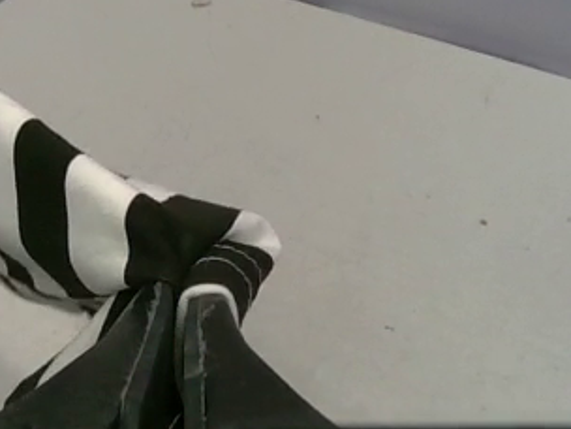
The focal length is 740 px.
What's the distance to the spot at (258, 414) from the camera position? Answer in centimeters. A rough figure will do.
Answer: 8
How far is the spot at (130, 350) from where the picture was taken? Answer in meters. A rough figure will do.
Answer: 0.10
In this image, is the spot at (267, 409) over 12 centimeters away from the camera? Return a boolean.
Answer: False
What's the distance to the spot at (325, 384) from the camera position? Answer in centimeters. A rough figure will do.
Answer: 59
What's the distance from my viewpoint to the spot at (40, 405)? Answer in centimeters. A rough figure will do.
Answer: 8
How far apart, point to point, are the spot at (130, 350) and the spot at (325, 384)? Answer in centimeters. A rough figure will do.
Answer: 51
